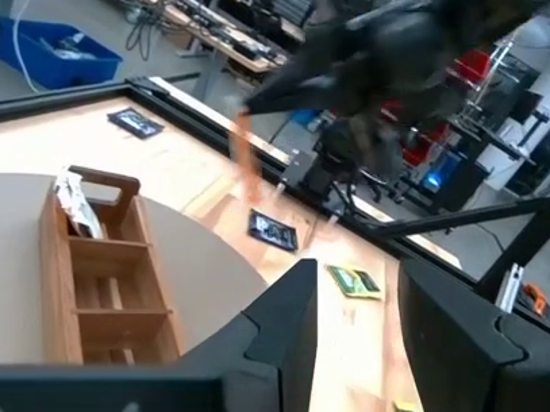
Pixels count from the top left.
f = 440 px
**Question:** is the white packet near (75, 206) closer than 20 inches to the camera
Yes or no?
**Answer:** Yes.

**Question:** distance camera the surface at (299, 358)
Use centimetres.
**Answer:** 7.5 centimetres.

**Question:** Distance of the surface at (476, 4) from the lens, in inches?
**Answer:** 10.6 inches.

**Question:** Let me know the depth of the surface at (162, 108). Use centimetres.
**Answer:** 77.4 centimetres.

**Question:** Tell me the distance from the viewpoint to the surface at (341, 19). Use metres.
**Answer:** 0.298 metres.

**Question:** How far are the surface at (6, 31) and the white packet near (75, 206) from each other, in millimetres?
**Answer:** 2640 millimetres.

